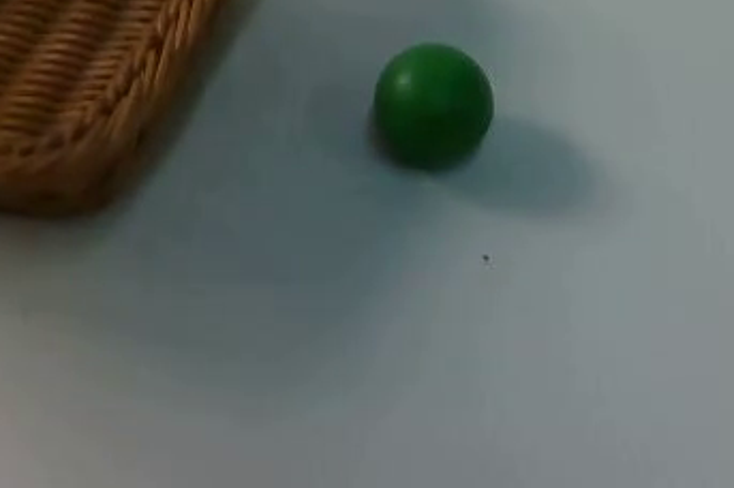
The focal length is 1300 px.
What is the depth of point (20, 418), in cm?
42.1
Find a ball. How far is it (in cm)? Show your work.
Pixel: (433, 101)
Endpoints: (432, 43), (432, 170)
Span in pixels = 170 - 43 = 127 px
Real span ≈ 4.7 cm
Distance from the camera = focal length · real span / span in pixels = 1300 · 4.7 / 127 = 48.1 cm
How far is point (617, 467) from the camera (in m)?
0.422
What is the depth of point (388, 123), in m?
0.481
